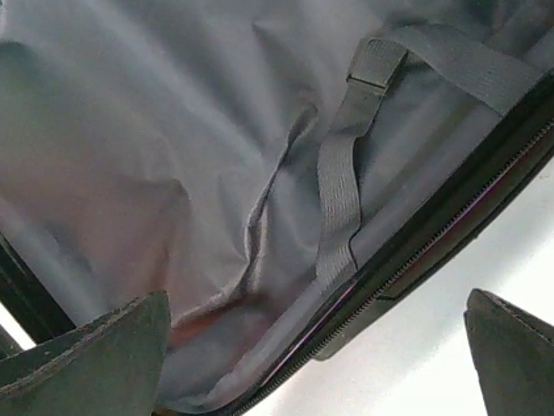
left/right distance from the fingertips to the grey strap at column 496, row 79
76 millimetres right to line up with the grey strap at column 496, row 79.
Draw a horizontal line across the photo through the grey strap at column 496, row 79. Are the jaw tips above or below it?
The jaw tips appear below the grey strap at column 496, row 79 in the photo.
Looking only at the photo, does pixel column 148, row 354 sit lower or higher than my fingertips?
Pixel column 148, row 354 is lower in the photo.
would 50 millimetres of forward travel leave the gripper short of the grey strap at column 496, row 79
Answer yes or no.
Yes.
